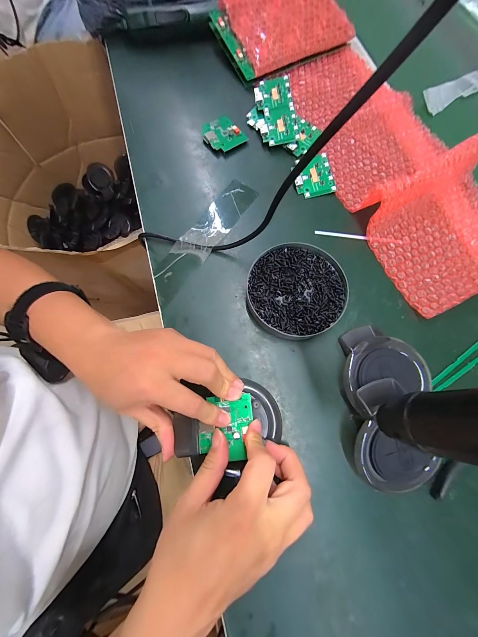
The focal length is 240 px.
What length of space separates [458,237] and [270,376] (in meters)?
0.302

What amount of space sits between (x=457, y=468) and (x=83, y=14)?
2.759ft

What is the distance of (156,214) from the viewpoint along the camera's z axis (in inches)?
12.59

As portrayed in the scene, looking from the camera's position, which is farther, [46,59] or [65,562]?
[46,59]

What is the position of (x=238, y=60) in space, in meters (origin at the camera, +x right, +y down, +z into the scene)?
(0.000, -0.407, 0.376)

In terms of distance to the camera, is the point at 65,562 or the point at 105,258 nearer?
the point at 65,562

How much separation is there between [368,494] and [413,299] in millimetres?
216

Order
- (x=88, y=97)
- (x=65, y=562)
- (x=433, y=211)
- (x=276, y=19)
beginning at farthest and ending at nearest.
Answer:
(x=88, y=97), (x=276, y=19), (x=433, y=211), (x=65, y=562)

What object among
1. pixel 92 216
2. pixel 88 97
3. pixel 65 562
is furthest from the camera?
pixel 92 216

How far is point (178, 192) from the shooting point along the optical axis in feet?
1.064

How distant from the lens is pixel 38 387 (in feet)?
0.858

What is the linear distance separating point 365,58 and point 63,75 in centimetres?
73.1

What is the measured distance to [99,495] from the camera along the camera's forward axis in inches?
11.01

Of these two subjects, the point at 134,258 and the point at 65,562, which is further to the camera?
the point at 134,258

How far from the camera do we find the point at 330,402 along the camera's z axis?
0.253 metres

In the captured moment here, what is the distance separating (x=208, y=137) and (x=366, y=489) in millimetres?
475

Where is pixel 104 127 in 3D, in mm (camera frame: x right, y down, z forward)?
(-429, -610, 761)

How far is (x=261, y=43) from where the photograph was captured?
1.223 ft

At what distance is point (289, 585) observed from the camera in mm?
209

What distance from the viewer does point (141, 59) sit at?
409 millimetres

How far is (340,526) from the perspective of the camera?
0.731 ft

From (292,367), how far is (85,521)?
281 millimetres

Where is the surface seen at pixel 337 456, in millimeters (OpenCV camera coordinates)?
(99, 139, 239)
